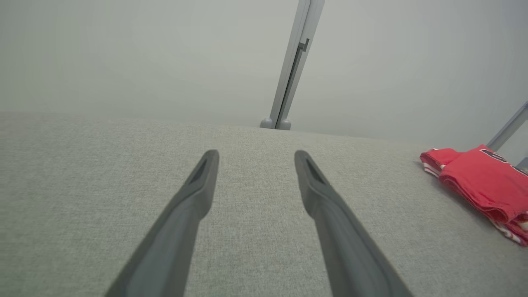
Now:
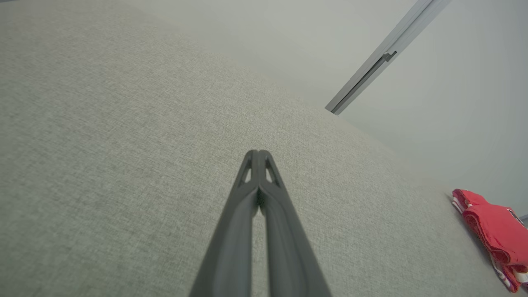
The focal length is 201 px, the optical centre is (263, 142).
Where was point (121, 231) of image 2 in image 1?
out of view
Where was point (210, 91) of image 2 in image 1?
[77, 191]
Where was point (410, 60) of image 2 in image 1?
[325, 41]
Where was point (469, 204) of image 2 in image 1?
[442, 165]
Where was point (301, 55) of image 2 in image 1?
[219, 78]
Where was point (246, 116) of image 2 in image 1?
[132, 204]
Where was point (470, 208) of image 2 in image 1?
[444, 171]
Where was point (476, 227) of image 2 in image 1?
[458, 190]
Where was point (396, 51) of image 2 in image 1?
[308, 38]
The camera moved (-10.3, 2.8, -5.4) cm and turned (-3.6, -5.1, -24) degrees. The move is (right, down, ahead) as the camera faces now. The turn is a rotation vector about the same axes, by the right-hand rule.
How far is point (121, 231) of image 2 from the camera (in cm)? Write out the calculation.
Match in image 1: out of view, so can't triangulate
Depth ≈ 12.9 cm
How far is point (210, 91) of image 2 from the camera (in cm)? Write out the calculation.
Match in image 1: (77, 191)
Lens distortion: too large to triangulate
Depth ≈ 26.8 cm
